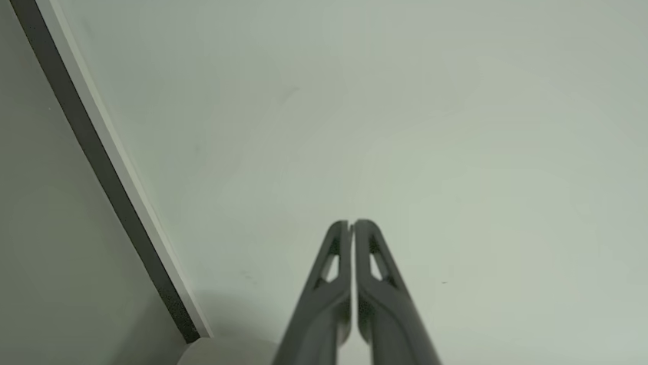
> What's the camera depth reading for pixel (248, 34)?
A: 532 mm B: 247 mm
A
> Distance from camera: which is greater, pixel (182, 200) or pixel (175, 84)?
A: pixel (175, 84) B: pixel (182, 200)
B
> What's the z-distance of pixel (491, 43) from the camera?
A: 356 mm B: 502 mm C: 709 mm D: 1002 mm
B
